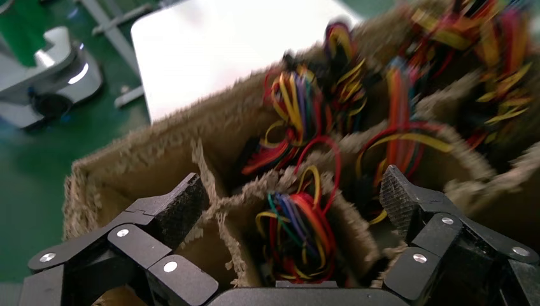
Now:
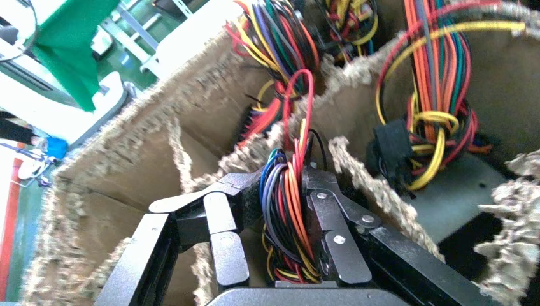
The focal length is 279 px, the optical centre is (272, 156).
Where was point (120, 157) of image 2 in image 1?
[140, 160]
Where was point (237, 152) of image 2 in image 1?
[256, 182]
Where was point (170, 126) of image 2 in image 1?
[195, 145]
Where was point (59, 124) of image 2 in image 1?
out of view
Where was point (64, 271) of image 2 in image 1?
hidden
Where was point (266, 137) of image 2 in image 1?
[279, 174]
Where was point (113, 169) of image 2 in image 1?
[130, 170]
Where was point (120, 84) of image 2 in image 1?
[67, 42]
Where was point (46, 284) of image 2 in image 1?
hidden
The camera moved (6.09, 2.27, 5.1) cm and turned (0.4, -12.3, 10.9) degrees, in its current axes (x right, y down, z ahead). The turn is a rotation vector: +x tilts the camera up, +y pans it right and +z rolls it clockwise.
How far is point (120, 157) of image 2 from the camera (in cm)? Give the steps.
Same point in image 1: (140, 160)
Lens distortion: small
With the camera's turn undone = (140, 160) rotated by (-0.4, 12.3, -10.9) degrees = (210, 179)
Shift in x = 210 - 120 = 90 px
Pixels from centre = 210 - 272 = -62 px
Depth = (focal length * move right - pixels from centre * move ahead) / shift = (279 * 6.09 - (-62) * 5.1) / 90 = (1699.11 - (-316.2)) / 90 = 2015.31 / 90 = 22.4 cm
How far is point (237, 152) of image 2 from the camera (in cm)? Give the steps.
Same point in image 1: (256, 182)
Lens distortion: small
With the camera's turn undone = (256, 182) rotated by (-0.4, 12.3, -10.9) degrees = (321, 181)
Shift in x = 321 - 237 = 84 px
Pixels from centre = 321 - 272 = 49 px
Depth = (focal length * move right - pixels from centre * move ahead) / shift = (279 * 6.09 - 49 * 5.1) / 84 = (1699.11 - 249.9) / 84 = 1449.21 / 84 = 17.3 cm
